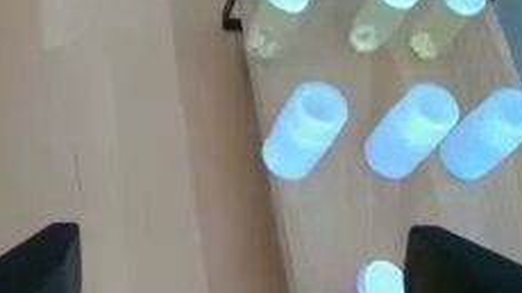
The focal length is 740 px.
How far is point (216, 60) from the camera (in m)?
0.537
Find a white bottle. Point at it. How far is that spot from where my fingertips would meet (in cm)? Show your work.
Where the fingertips would meet: at (245, 265), depth: about 10.9 cm
White bottle: at (418, 121), depth: about 41.2 cm
Forward = object depth - fingertip depth = 41.2 - 10.9 = 30.3 cm
Right of the fingertips: about 12.6 cm
Down from the fingertips: about -2.9 cm
Total distance = sqrt(forward^2 + right^2 + down^2) = sqrt(30.3^2 + 12.6^2 + (-2.9)^2) = 32.9 cm
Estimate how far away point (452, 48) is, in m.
0.523
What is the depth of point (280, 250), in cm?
46.9
